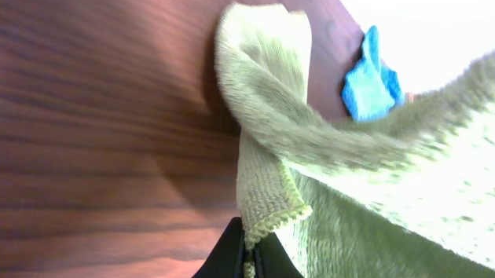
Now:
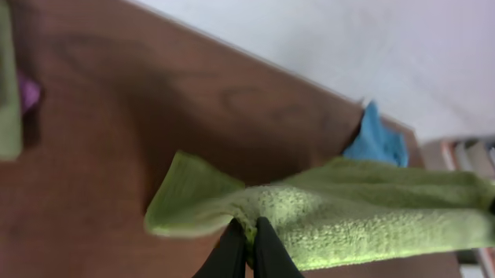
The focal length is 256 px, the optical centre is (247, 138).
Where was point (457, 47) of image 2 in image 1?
out of view
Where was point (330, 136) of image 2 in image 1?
[334, 52]
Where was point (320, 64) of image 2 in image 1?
out of view
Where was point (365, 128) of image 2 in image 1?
[366, 54]
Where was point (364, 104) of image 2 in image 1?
[363, 27]
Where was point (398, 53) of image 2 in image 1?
out of view
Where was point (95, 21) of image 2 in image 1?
out of view
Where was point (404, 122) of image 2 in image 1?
[390, 63]
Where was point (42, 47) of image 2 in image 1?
out of view
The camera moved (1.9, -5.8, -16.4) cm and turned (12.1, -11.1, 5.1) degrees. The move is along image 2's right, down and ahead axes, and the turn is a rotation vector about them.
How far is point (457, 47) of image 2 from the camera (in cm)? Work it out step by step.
In image 1: out of view, so can't triangulate
Depth ≈ 52.7 cm
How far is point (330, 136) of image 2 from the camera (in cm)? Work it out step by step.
In image 1: (334, 52)
Lens distortion: small
With the camera's turn undone = (334, 52) rotated by (-12.1, 11.1, -5.1) degrees = (381, 95)
Parallax in x = 381 − 330 = 51 px
Pixels from centre = 381 − 247 = 134 px
Depth = (focal length × move right − pixels from centre × move ahead) / parallax = (256 × 1.9 − 134 × (-16.4)) / 51 = (486.4 − (-2197.6)) / 51 = 2684 / 51 = 52.6 cm
